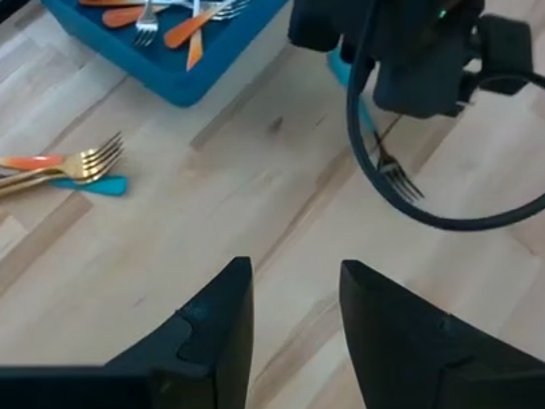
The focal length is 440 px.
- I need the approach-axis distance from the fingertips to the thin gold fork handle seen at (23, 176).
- roughly 26.2cm
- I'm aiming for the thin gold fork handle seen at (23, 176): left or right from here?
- left
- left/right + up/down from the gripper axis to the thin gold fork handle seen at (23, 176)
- left: 21.5cm and down: 5.2cm
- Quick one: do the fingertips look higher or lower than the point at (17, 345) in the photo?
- higher
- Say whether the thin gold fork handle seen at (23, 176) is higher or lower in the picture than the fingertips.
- higher
